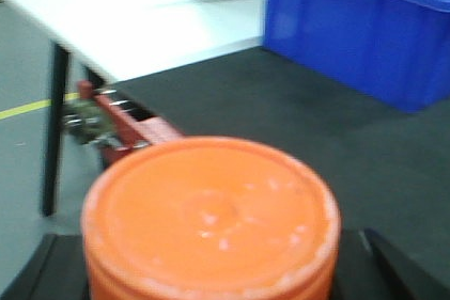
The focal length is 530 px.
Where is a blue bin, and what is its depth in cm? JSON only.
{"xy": [394, 3], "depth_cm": 74.0}
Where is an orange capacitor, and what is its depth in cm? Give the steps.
Location: (211, 259)
Endpoints: (87, 266), (335, 266)
Size in the image = 335 - 87 = 248 px
True size ≈ 4.1 cm
Distance from the camera = focal length × true size / size in the image = 530 × 4.1 / 248 = 8.8 cm
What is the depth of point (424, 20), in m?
0.724
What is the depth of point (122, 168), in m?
0.107
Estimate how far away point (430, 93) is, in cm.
78.8
